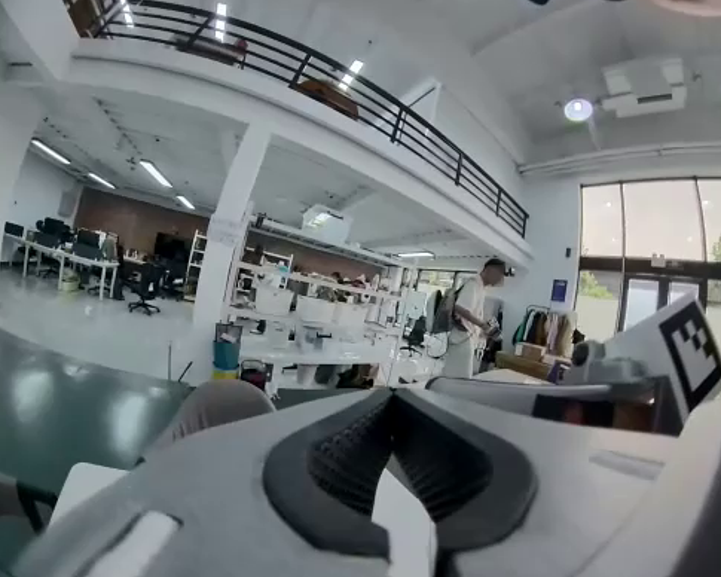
Looking at this photo, what's the depth of the point at (391,192)? Round it. 249 cm
89 cm: is the point at (217,226) farther than that from the camera? Write 1 for yes and 0 for no. 1
Has the point at (440,176) got more than 100 cm of space between it and the camera? Write 1 for yes and 0 for no. 1
